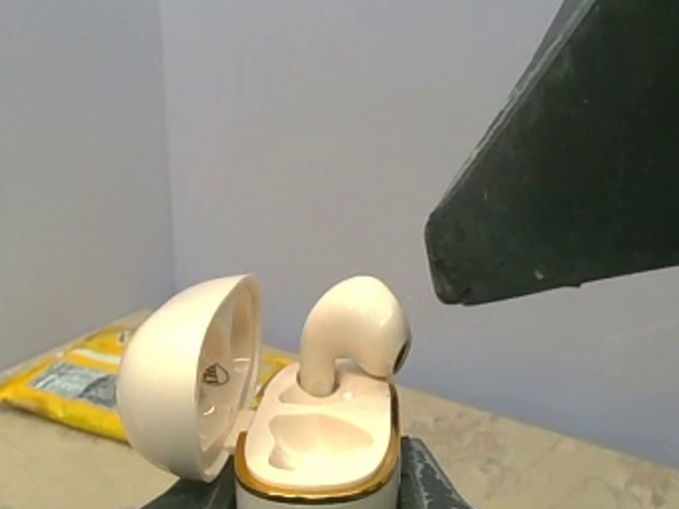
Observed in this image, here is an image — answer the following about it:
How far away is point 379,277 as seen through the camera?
31.36 inches

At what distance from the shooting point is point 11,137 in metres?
0.733

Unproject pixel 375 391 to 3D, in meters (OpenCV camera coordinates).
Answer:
(0.006, 0.022, 0.125)

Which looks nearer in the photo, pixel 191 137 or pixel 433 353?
pixel 433 353

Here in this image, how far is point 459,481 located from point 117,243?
466 mm

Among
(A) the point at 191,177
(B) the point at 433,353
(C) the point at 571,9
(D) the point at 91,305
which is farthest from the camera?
(A) the point at 191,177

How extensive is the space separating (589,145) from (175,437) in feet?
0.248

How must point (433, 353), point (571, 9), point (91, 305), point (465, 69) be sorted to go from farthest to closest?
point (91, 305) > point (433, 353) > point (465, 69) > point (571, 9)

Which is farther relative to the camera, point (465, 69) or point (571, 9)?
point (465, 69)

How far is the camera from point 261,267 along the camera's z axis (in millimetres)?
879

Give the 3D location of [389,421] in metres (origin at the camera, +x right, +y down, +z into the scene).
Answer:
(0.008, 0.025, 0.116)

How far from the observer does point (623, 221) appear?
0.122m

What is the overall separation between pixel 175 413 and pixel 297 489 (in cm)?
1.8

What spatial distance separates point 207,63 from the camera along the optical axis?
0.847 metres

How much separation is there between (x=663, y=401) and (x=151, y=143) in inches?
23.42

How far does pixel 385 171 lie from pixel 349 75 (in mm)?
96

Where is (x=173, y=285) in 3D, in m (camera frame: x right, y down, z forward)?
(-0.201, 0.039, 0.955)

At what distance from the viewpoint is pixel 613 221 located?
0.122 m

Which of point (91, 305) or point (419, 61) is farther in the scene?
point (91, 305)

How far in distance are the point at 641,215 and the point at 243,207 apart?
764 millimetres

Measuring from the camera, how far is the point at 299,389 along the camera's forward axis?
0.411ft

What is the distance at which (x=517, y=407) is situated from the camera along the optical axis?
2.459 feet

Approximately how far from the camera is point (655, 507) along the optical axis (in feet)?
1.905
